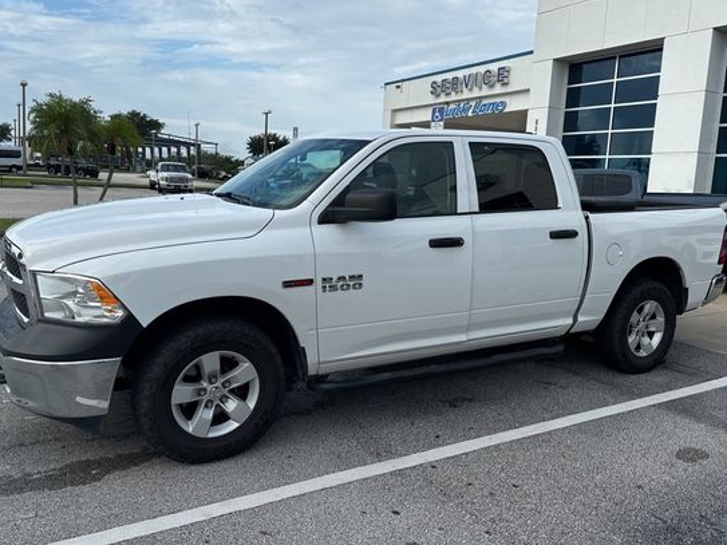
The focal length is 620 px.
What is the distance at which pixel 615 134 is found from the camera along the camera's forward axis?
62.8 ft

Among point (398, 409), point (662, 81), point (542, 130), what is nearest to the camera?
point (398, 409)

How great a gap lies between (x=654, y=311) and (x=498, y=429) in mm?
2118

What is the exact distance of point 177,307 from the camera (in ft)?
10.8

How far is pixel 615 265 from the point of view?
4902 mm

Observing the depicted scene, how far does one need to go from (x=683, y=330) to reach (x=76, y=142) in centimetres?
1814

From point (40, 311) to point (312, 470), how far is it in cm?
166

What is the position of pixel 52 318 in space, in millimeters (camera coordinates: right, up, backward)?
(-1555, -227, -3108)

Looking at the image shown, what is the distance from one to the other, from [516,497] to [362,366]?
1.18 m

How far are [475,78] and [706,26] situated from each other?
1146cm

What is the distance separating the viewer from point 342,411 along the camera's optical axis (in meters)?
4.33

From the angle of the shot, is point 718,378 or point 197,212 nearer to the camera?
point 197,212

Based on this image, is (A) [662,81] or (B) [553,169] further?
(A) [662,81]

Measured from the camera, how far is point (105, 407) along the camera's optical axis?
317cm

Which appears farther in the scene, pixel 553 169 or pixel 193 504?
pixel 553 169

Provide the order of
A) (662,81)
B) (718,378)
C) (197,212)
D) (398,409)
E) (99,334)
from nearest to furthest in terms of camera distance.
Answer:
1. (99,334)
2. (197,212)
3. (398,409)
4. (718,378)
5. (662,81)

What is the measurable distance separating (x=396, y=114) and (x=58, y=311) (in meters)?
31.2

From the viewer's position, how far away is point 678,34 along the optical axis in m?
16.6

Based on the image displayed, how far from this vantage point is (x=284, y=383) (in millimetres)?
3690

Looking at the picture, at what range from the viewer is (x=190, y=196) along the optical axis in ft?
14.6

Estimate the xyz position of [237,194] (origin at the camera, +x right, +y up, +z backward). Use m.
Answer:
(-0.86, 0.53, -4.21)

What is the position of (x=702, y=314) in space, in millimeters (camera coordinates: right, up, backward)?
(4195, -511, -7731)

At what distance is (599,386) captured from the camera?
16.4 ft
